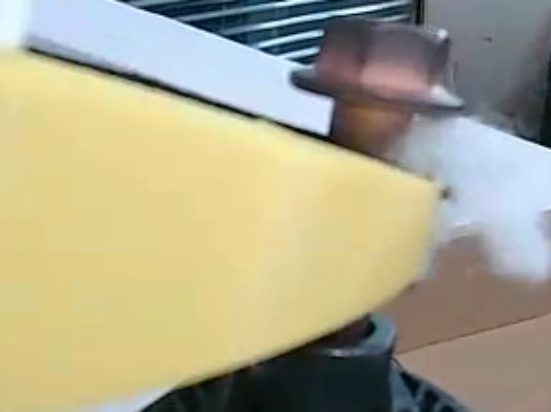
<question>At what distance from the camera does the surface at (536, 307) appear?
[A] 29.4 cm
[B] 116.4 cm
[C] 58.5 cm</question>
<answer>A</answer>
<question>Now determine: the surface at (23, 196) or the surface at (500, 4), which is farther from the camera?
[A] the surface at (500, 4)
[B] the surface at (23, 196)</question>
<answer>A</answer>
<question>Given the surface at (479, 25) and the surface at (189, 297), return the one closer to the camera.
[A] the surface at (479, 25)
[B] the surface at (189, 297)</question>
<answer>B</answer>
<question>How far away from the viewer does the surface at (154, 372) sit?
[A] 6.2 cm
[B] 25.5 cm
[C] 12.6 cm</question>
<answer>A</answer>
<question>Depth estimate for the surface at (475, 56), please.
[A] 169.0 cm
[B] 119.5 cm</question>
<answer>B</answer>
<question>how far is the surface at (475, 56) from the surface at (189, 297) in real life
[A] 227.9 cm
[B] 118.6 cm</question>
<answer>B</answer>
